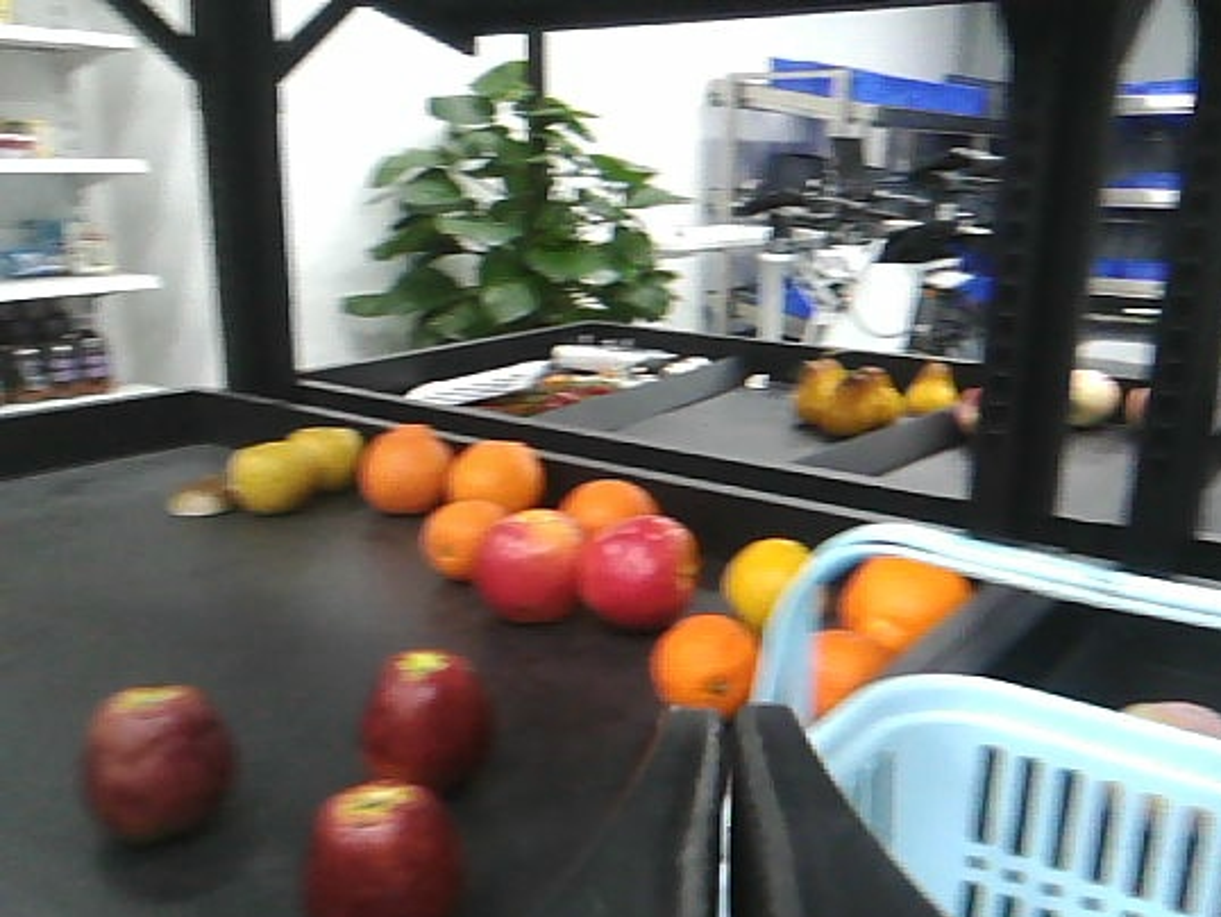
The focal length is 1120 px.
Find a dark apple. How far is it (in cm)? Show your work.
Position in the image: (386, 852)
Opposite edges: (305, 876), (461, 876)
Apparent size = 461 - 305 = 156 px
Real size ≈ 6.7 cm
Depth = focal length * real size / apparent size = 1120 * 6.7 / 156 = 48.1 cm
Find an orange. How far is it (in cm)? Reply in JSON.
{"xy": [704, 657], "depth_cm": 72.2}
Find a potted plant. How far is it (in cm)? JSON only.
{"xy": [516, 232], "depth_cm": 283.5}
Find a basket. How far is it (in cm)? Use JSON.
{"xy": [1192, 890], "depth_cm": 43.6}
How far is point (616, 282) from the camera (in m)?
2.98
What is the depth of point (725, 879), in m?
0.11
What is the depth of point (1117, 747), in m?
0.43
